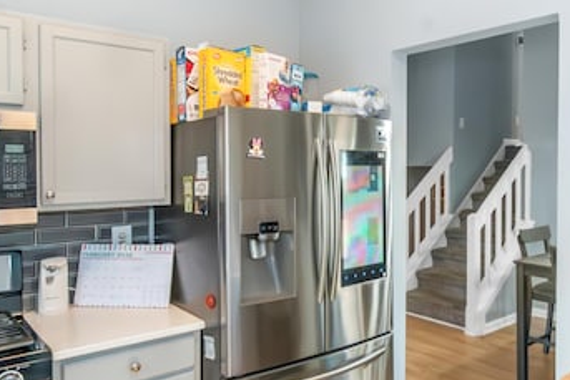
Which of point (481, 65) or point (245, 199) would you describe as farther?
point (481, 65)

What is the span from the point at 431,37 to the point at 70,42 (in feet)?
5.12

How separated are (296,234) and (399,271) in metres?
0.77

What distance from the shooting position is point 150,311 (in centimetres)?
245

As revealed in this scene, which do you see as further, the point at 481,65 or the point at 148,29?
the point at 481,65

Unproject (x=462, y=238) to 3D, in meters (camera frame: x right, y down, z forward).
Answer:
(1.97, 0.53, 5.47)

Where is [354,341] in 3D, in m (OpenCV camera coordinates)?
(0.34, 0.72, 2.42)

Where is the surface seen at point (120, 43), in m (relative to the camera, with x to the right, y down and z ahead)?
(-0.68, -0.62, 2.39)

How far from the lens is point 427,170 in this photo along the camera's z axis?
19.9 feet

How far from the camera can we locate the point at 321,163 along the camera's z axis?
2311mm

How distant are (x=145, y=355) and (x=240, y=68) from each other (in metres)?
1.28

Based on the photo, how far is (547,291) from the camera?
329 centimetres

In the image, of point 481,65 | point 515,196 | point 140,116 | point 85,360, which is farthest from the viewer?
point 481,65

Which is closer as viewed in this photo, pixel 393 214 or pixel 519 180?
pixel 393 214

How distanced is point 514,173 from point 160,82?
146 inches

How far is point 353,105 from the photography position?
8.43ft

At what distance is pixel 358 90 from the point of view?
2586mm

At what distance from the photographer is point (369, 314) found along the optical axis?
248 cm

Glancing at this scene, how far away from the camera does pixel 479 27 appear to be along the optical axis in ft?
7.24

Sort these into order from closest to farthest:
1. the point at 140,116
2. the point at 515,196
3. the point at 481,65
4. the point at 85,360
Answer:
1. the point at 85,360
2. the point at 140,116
3. the point at 515,196
4. the point at 481,65

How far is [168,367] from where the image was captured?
2.20 m

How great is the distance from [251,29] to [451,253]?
3435 millimetres

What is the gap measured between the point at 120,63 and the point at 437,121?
4.38 metres
